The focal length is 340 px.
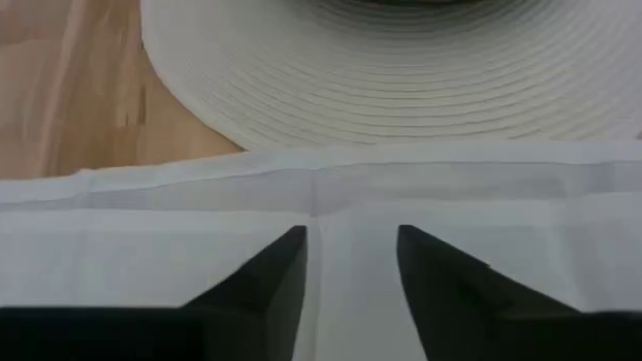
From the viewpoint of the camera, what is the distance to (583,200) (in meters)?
0.137

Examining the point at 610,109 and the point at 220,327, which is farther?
the point at 610,109

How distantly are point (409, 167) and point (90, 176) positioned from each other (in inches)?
6.38

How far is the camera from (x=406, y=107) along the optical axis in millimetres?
162

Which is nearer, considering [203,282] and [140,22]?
[203,282]

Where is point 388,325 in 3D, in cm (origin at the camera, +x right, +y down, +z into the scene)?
(2.7, 5.7, 13.1)

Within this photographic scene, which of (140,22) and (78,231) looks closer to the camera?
(78,231)

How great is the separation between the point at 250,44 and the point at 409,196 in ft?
0.411

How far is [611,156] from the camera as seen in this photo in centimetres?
14.3

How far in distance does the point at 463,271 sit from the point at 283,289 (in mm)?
39

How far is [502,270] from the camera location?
134 mm

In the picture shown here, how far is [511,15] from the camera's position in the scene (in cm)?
17.5

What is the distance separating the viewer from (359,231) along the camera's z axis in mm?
145

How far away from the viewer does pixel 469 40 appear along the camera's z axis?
0.173 metres

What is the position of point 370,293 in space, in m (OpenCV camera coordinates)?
(0.020, 0.046, 0.136)

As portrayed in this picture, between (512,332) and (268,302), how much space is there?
0.131 feet

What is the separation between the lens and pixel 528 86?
16.0 cm

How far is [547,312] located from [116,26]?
0.269 meters

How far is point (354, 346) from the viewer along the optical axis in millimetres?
129

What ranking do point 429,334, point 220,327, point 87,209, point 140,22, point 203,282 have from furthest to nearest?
point 140,22 → point 87,209 → point 203,282 → point 429,334 → point 220,327

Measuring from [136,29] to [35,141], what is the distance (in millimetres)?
92

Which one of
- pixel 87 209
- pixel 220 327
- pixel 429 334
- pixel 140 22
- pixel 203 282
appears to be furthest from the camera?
pixel 140 22

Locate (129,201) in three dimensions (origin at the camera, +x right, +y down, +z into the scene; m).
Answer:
(-0.093, 0.010, 0.162)
